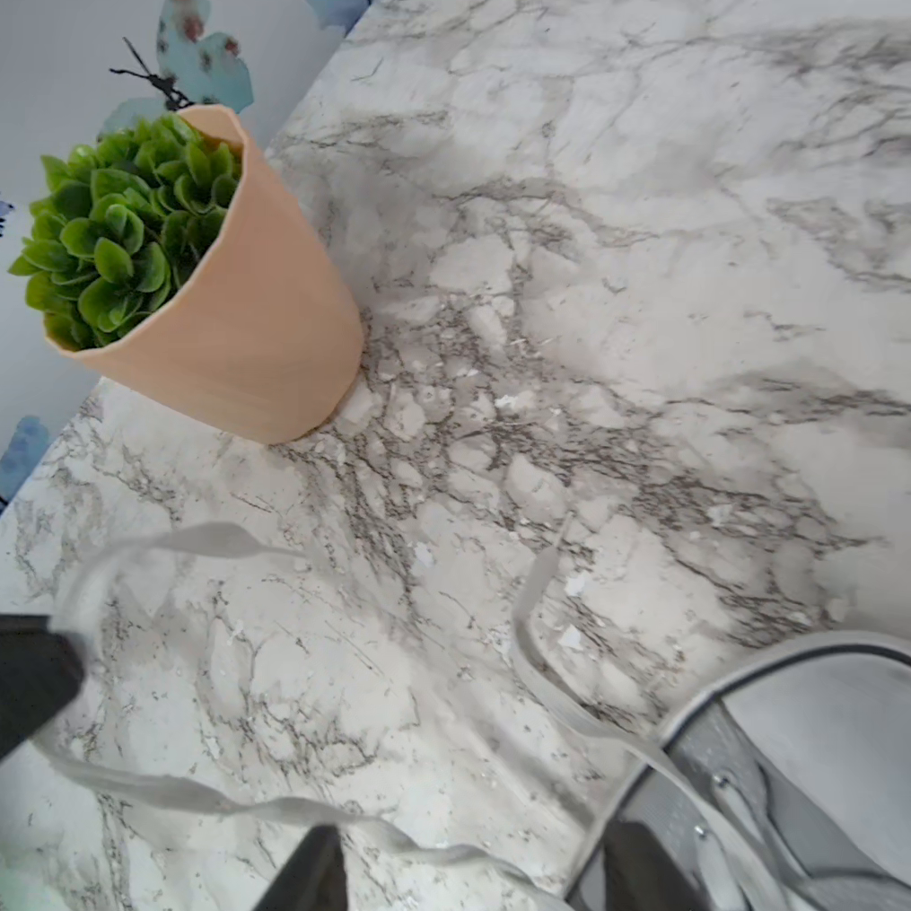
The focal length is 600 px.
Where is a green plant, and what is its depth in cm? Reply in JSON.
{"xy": [129, 213], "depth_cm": 28.1}
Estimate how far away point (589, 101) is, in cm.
36.6
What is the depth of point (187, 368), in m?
0.28
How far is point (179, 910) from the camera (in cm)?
30.4
